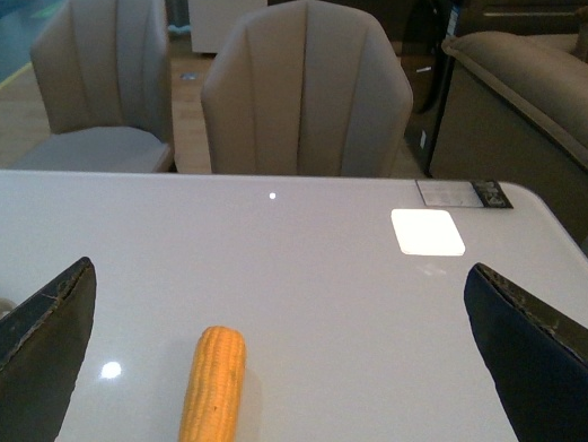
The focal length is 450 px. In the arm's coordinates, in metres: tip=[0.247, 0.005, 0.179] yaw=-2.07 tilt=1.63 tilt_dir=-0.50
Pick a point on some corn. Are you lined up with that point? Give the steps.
Corn: at (211, 405)
Spot straight below the gripper: below the image
Offset right in the image ≈ -0.043 m
Offset up in the image ≈ 0.173 m
Image right, in the arm's axes = (cos(yaw), sin(yaw)) = (cos(-2.07), sin(-2.07)) = (-0.479, -0.878)
Image up, in the arm's axes = (-sin(yaw), cos(yaw)) = (0.878, -0.479)
Move = offset right × image right + offset up × image up = -0.043 × (-0.479, -0.878) + 0.173 × (0.878, -0.479) = (0.172, -0.045) m
Goal = tip + move = (0.247, 0.005) + (0.172, -0.045) = (0.419, -0.040) m
Distance to move = √(0.172² + (-0.045)²) = 0.178 m
Lined up (within 0.02 m)? 0.178 ≥ 0.02, so no
